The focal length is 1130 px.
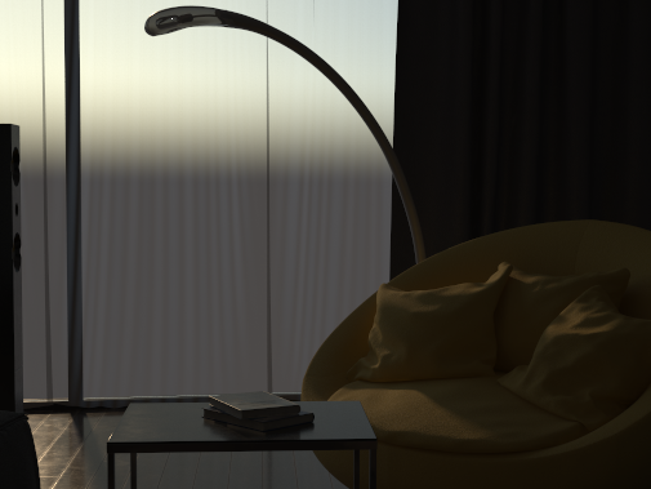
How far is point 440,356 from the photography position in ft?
12.9

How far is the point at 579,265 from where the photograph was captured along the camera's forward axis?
4.20m

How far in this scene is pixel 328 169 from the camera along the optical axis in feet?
19.2

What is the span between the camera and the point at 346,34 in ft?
18.9

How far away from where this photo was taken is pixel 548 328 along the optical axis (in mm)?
3719

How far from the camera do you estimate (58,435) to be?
514cm

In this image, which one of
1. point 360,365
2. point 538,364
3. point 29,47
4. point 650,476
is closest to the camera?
point 650,476

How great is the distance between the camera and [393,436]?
3.53m

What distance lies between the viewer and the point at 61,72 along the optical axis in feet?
18.4

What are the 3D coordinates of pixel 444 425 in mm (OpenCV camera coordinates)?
(367, 559, 3498)

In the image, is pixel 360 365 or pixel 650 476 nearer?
pixel 650 476

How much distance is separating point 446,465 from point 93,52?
3.15 metres

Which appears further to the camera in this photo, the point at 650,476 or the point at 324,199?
the point at 324,199

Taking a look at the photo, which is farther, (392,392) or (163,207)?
(163,207)

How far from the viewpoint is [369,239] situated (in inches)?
230

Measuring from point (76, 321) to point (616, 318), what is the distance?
9.77ft

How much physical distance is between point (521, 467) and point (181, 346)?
2760 millimetres

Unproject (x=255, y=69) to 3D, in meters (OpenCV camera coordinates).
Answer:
(-0.35, -0.88, 5.74)

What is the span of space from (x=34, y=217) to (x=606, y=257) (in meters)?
2.88

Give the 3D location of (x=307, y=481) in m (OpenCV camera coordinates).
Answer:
(-0.07, 0.91, 4.33)

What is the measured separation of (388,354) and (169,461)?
1153mm

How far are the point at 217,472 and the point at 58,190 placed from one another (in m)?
1.87

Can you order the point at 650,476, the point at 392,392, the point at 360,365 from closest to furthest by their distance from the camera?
1. the point at 650,476
2. the point at 392,392
3. the point at 360,365
